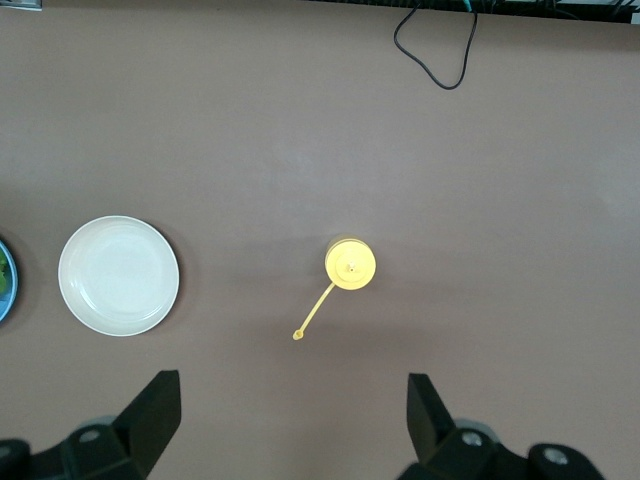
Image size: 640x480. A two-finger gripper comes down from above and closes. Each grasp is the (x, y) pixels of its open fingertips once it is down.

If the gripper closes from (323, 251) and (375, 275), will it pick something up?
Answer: Yes

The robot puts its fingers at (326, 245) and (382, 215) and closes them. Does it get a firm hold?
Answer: No

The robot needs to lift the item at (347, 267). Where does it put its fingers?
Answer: [[321, 277], [377, 248]]

